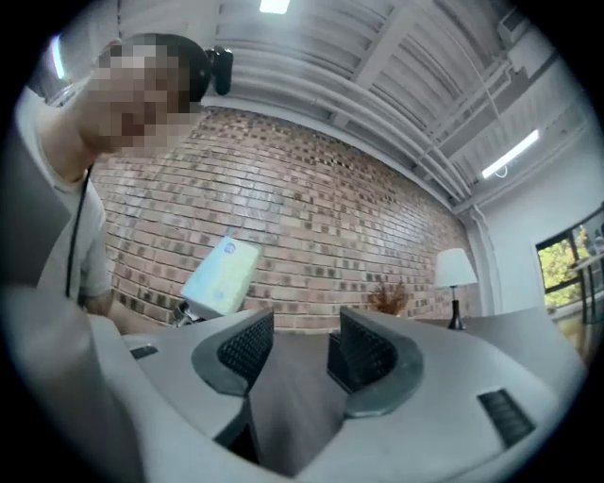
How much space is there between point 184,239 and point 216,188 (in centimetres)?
32.2

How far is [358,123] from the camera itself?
49.93 inches

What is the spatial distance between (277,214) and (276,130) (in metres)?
0.842

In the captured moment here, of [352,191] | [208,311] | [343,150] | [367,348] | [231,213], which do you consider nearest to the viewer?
[367,348]

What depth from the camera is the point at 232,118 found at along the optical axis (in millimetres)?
933

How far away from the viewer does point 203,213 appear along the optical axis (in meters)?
0.622

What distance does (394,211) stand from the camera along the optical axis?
1121mm

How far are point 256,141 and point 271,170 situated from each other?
12.98 inches

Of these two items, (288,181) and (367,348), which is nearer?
(367,348)

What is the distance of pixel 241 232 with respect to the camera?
65.5 cm

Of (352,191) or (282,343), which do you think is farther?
(352,191)

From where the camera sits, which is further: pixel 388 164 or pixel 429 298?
pixel 388 164

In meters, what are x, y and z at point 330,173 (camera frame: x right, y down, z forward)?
(0.210, -0.512, 1.016)

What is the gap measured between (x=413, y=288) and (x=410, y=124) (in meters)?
1.678

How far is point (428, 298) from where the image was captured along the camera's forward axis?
36.27 inches

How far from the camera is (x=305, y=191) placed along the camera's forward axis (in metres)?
0.869

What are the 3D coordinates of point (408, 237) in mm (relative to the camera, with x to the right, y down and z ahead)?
(910, -24, 1073)

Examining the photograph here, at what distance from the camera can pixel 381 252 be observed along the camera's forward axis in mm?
902

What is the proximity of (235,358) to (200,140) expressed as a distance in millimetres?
1260

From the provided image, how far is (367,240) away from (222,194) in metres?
0.918

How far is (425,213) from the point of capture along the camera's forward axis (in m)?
1.367

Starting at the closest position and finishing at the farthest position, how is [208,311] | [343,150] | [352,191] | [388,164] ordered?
[208,311]
[352,191]
[343,150]
[388,164]

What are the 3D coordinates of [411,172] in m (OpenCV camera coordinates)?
(1.603, -1.004, 1.683)
